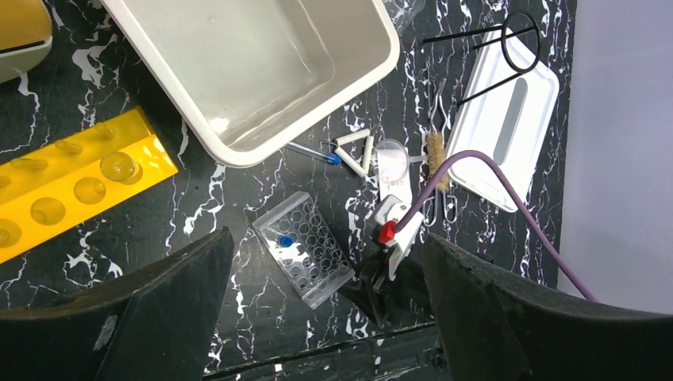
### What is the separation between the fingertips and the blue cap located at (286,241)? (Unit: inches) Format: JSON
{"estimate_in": 12.2}

